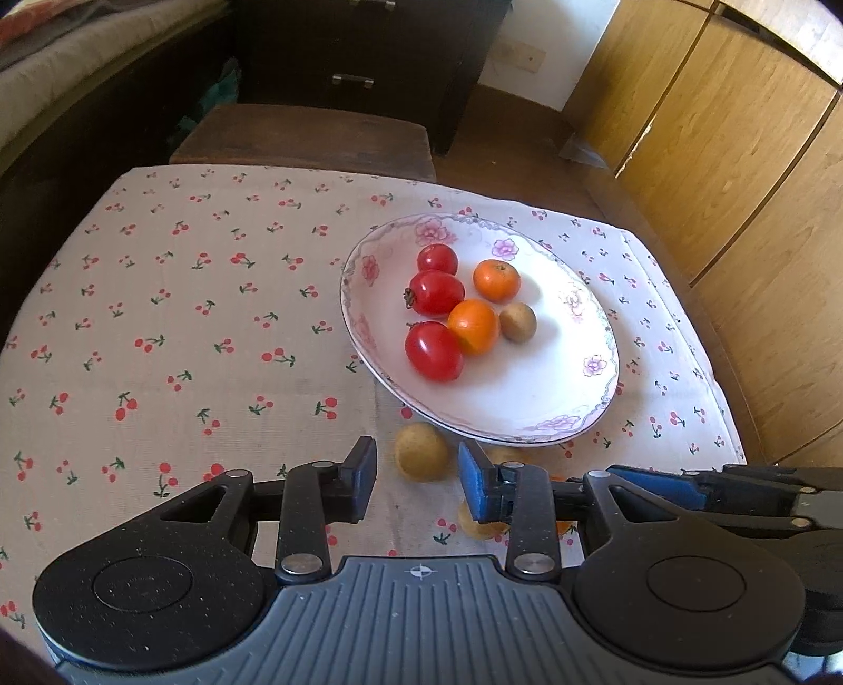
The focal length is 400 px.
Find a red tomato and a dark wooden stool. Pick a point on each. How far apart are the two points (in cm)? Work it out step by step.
Red tomato: at (431, 348), depth ≈ 21.4 cm
Dark wooden stool: at (238, 134), depth ≈ 34.2 cm
Offset across the image ≈ 30.9 cm
Depth offset = 34.2 - 21.4 = 12.8 cm
Total distance = √(offset across the image² + depth offset²) = √(30.9² + 12.8²) = 33.4 cm
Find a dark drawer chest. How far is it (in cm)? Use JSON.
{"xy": [408, 60], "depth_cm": 68.4}
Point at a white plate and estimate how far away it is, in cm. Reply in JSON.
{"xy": [542, 391], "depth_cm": 24.2}
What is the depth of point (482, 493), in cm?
10.4
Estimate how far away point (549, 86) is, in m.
1.07
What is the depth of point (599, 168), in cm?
99.7
